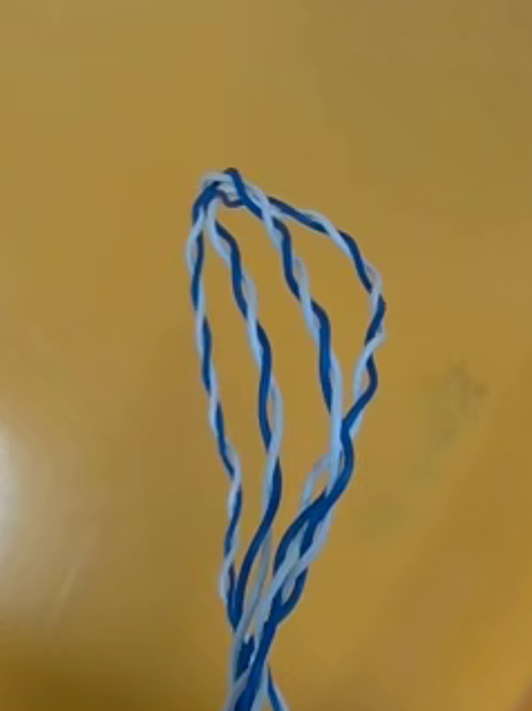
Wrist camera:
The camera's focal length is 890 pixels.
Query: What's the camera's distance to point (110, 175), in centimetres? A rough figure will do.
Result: approx. 20 centimetres
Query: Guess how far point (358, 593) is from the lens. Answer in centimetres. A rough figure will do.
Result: approx. 24 centimetres
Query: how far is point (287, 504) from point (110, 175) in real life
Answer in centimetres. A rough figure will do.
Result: approx. 9 centimetres
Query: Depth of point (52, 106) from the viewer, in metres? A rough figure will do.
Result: approx. 0.20 metres
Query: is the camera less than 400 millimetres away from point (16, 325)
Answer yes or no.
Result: yes
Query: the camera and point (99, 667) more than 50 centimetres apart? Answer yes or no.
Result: no
